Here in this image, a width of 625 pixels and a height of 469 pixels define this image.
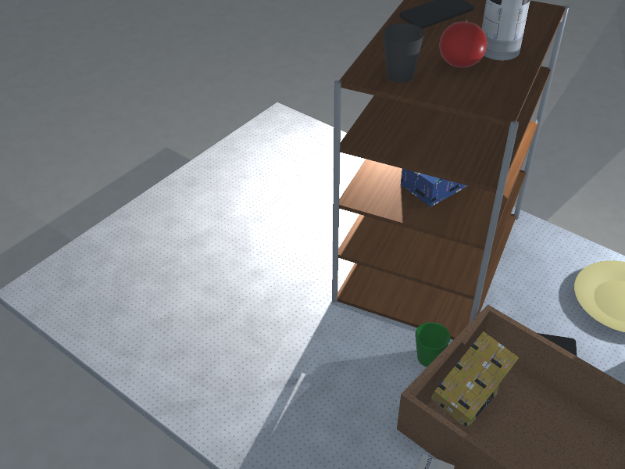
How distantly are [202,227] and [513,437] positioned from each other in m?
0.92

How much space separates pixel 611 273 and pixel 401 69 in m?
0.82

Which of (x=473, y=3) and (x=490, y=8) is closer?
(x=490, y=8)

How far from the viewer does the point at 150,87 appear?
3969 millimetres

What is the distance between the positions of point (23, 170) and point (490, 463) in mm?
2815

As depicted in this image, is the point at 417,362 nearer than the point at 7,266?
Yes

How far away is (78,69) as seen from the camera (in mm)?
4114

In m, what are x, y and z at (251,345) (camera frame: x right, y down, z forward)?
(-0.134, 0.244, 1.625)

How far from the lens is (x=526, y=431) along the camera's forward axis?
1.46 m

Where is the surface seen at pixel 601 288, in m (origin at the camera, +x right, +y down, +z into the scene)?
(0.678, 0.128, 1.731)

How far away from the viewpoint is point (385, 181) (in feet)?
5.14

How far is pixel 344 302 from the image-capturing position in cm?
170.8

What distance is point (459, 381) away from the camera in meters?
1.43

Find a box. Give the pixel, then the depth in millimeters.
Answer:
(474, 378), 1430 millimeters

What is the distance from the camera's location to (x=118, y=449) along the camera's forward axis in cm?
238.2

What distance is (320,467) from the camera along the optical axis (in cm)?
140.9

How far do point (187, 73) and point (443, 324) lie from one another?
2839mm

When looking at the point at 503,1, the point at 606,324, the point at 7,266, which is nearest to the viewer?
the point at 503,1
